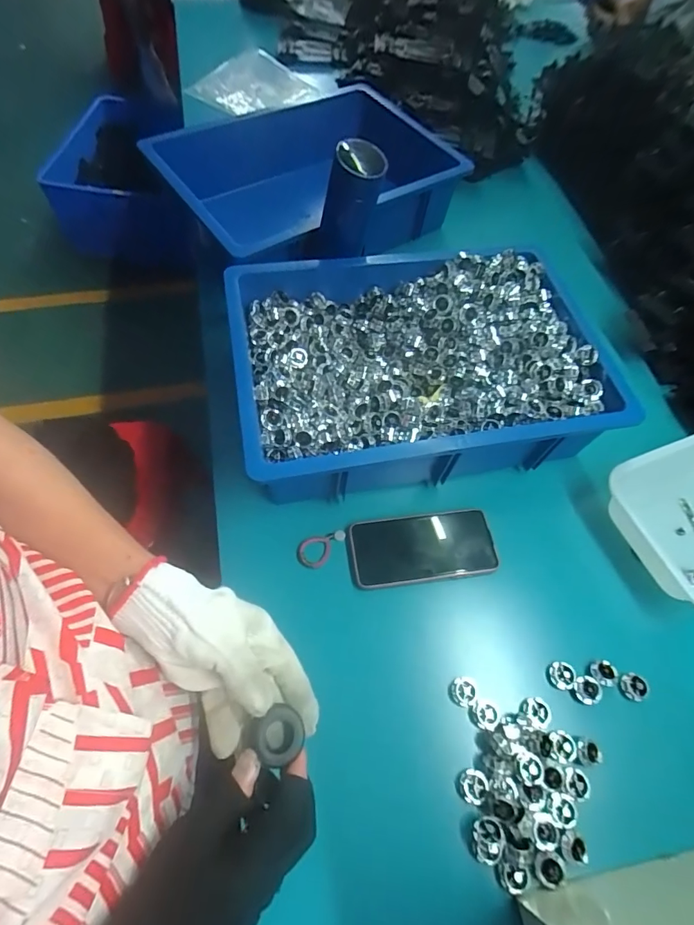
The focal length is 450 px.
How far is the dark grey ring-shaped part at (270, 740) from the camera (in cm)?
32.6
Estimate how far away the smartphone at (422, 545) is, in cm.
52.6
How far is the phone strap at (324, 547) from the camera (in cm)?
52.1
